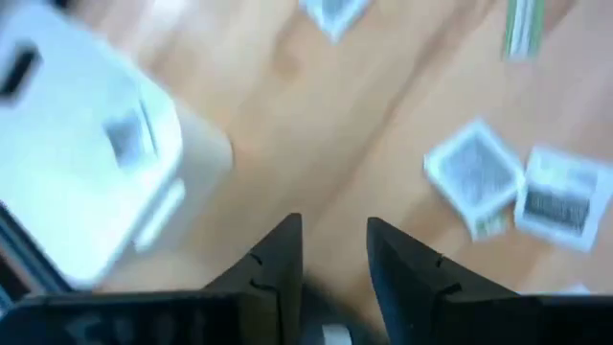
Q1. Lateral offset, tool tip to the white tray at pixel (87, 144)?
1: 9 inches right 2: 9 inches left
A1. 2

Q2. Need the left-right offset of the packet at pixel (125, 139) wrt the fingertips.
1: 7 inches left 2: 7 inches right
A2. 1

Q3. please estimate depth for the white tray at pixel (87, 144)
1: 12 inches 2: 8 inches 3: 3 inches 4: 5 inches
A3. 1

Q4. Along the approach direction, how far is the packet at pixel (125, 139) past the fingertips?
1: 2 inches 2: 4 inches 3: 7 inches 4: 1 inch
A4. 3

